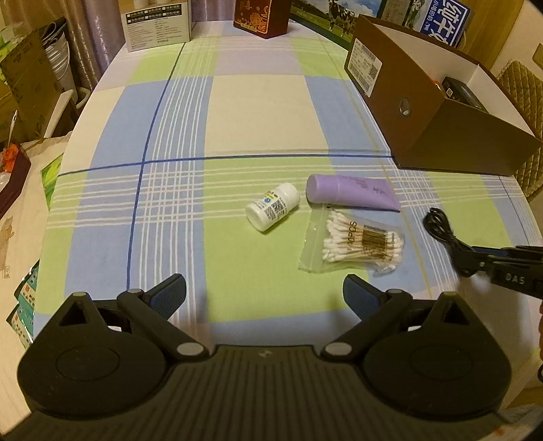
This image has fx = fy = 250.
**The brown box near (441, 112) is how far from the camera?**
about 8.0 in

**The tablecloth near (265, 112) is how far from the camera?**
about 12.4 in

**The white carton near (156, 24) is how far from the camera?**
about 13.7 in

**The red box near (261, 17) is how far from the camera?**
about 15.5 in

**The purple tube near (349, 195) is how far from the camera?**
about 9.6 in

